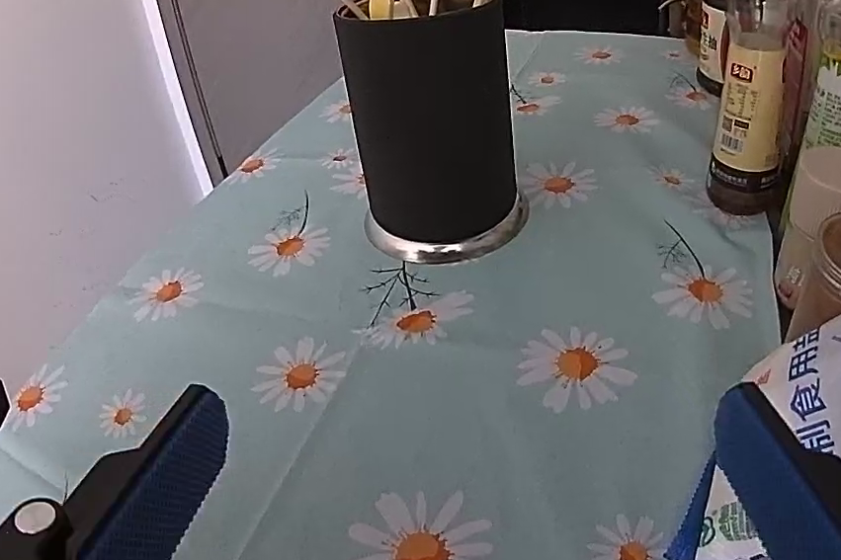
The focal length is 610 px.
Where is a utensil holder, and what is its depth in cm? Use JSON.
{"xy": [427, 84], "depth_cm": 34.8}
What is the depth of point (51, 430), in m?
0.302
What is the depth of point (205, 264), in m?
0.435
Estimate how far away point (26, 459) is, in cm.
28.1
